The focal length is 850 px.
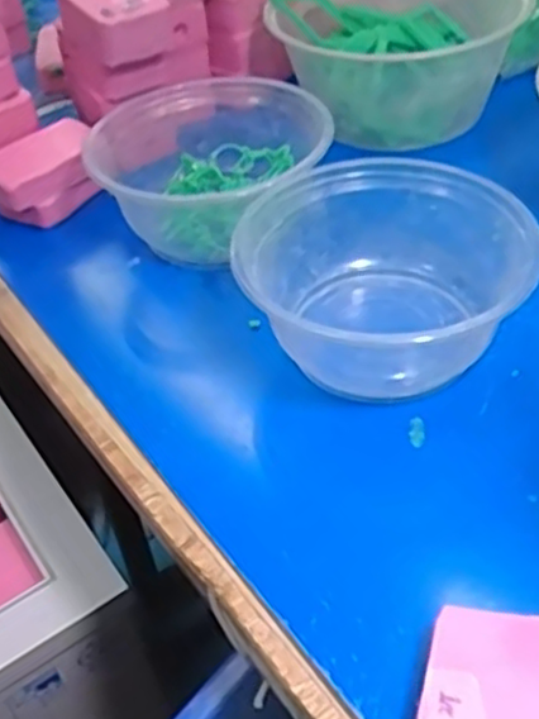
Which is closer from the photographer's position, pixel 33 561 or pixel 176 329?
pixel 176 329

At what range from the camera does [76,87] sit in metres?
0.540

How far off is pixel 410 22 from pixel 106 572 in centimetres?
39.1

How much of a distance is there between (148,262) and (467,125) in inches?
9.09

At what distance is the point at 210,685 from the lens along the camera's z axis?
368 mm

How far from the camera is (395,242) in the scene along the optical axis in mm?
442

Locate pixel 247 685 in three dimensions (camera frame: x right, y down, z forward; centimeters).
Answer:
(-1.0, 14.0, 37.1)

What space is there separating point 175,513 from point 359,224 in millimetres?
179

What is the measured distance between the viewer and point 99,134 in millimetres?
485

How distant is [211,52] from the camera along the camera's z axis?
0.571 metres

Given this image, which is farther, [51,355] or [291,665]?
[51,355]

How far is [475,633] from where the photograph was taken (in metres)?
0.284

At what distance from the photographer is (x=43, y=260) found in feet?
1.666

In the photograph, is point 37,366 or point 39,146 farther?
point 39,146

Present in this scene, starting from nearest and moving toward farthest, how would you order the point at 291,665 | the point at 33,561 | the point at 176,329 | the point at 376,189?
the point at 291,665, the point at 376,189, the point at 176,329, the point at 33,561

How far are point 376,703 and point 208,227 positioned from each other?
10.28 inches

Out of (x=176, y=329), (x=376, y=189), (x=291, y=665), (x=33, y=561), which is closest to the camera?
(x=291, y=665)

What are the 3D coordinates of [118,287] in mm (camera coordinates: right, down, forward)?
(-88, -42, 492)

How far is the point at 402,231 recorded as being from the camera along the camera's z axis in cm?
43.9

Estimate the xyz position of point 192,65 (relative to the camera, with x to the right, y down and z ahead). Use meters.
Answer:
(-0.051, -0.195, 0.556)

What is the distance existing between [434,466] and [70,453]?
33.26 inches

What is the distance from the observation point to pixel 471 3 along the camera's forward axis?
585 mm

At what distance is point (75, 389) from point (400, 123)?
27.0 centimetres
